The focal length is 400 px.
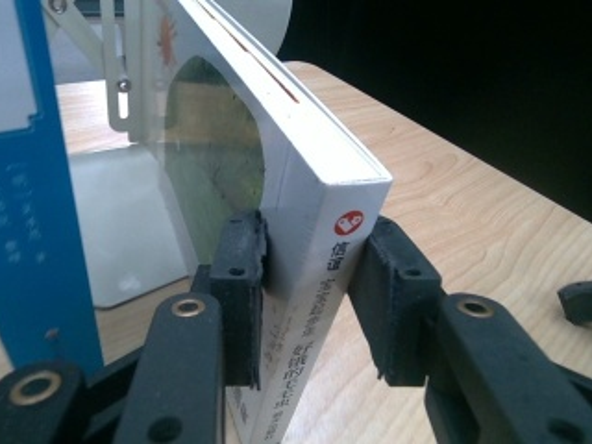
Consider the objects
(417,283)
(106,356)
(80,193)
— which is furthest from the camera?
(80,193)

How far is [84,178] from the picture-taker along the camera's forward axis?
251 mm

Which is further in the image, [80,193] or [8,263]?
[80,193]

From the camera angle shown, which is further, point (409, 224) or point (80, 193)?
point (409, 224)

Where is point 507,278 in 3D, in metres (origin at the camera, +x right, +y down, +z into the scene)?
(0.141, 0.038, 0.278)

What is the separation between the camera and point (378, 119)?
436 mm

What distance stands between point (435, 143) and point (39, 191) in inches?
15.46

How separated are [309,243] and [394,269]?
17 millimetres

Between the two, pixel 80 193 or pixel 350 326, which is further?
pixel 80 193

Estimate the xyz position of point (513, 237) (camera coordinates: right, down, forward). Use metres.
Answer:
(0.165, 0.012, 0.318)

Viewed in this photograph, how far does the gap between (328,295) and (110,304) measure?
0.446 feet

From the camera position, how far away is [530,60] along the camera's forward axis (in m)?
0.666

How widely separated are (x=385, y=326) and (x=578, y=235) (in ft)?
1.109

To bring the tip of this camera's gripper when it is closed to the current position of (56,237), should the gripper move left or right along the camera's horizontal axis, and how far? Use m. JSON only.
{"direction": "left", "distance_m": 0.066}

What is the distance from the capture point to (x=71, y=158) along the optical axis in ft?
0.863

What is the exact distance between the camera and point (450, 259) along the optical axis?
0.279 m

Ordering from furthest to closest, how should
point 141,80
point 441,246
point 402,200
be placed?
point 402,200 → point 441,246 → point 141,80

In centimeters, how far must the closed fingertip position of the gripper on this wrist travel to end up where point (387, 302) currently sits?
4.0

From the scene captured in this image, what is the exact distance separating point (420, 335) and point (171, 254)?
0.170 metres

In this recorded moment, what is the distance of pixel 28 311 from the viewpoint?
111 millimetres

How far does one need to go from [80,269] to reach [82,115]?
0.248m

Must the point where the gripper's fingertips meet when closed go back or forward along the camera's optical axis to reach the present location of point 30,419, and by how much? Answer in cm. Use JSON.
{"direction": "back", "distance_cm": 6.6}

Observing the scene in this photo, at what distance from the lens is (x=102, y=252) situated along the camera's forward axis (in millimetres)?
209

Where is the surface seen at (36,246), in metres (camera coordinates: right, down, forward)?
(-0.069, 0.007, 0.100)

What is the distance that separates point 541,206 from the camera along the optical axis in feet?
1.200

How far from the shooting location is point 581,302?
246 millimetres

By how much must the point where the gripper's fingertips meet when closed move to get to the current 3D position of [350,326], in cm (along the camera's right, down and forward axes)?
(2.7, 4.9, 10.2)
